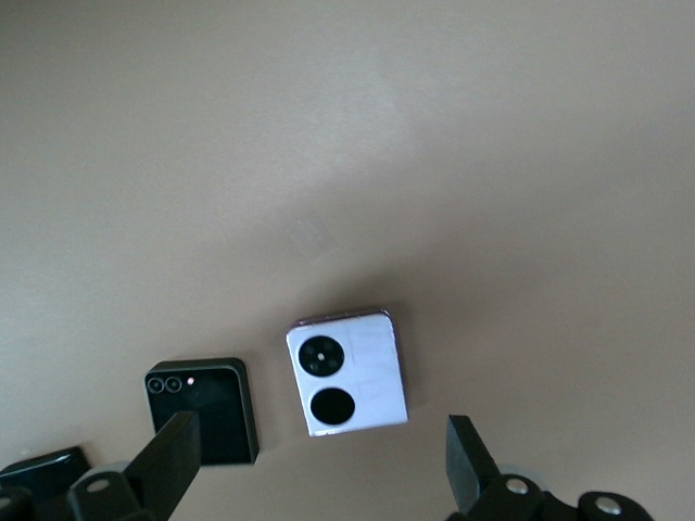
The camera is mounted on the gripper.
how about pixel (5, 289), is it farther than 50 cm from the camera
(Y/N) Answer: N
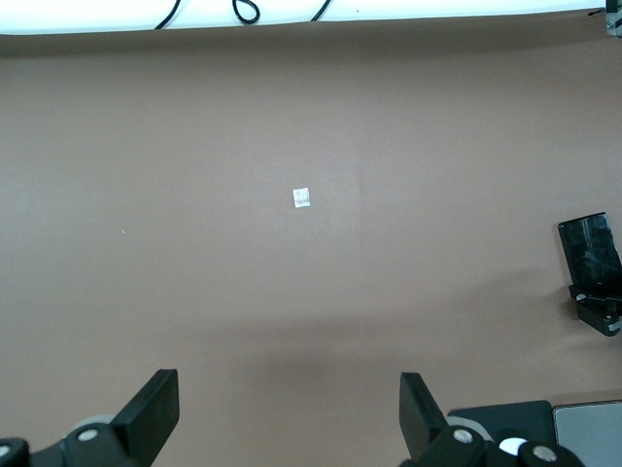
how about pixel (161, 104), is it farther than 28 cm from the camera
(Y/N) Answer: Y
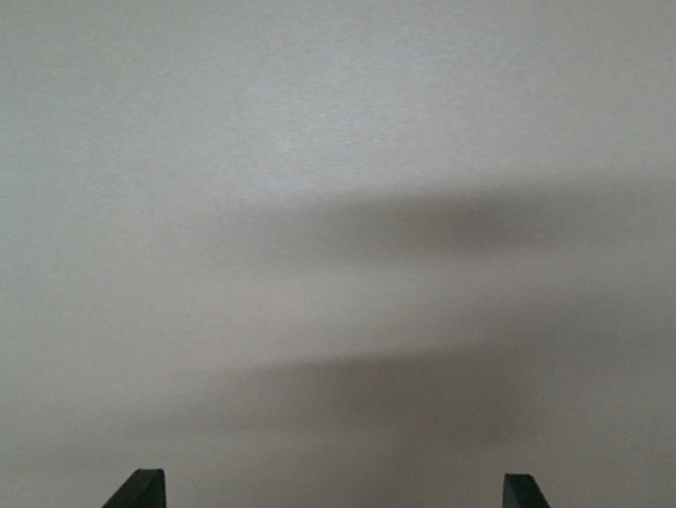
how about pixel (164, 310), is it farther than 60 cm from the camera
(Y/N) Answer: N
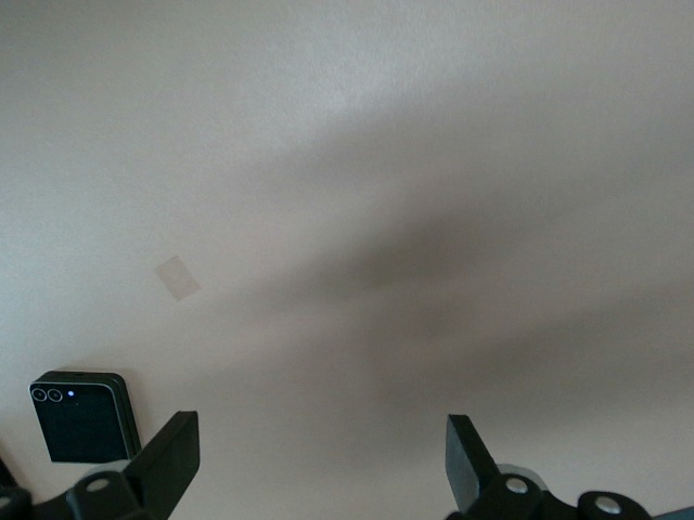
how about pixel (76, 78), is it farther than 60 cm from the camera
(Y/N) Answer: N
